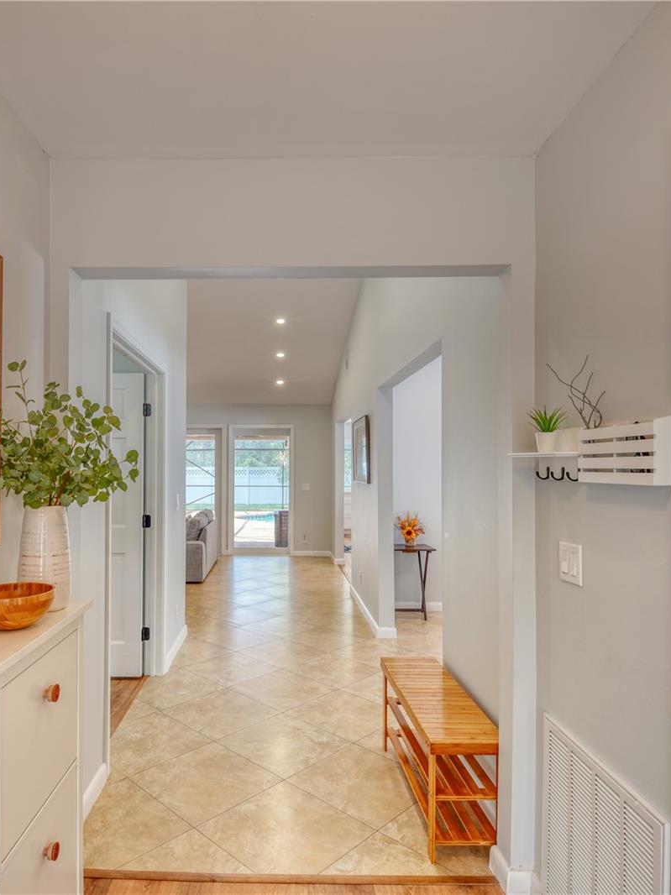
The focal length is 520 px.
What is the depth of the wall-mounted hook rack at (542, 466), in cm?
154.5
